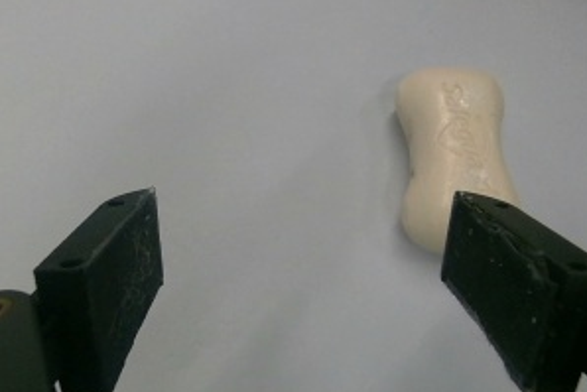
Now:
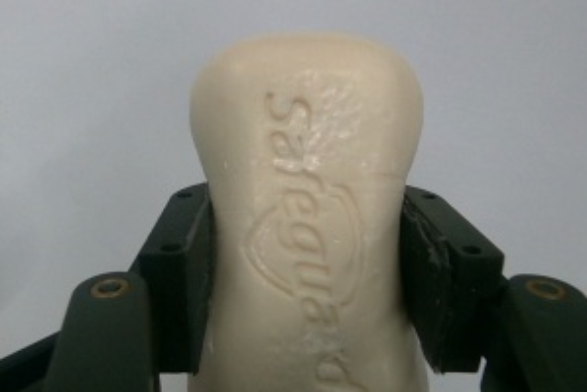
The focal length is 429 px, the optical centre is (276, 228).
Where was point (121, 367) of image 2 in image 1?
on the gripper
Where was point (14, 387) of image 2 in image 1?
on the gripper
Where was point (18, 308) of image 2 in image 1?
out of view
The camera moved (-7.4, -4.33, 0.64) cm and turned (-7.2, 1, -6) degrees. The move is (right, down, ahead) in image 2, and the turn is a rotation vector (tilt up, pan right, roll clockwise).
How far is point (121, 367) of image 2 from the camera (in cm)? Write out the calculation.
Match in image 1: it moves with the camera, so can't triangulate
Estimated depth ~ 5.7 cm
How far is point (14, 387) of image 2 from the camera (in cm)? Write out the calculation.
Match in image 1: it moves with the camera, so can't triangulate
Estimated depth ~ 6.6 cm
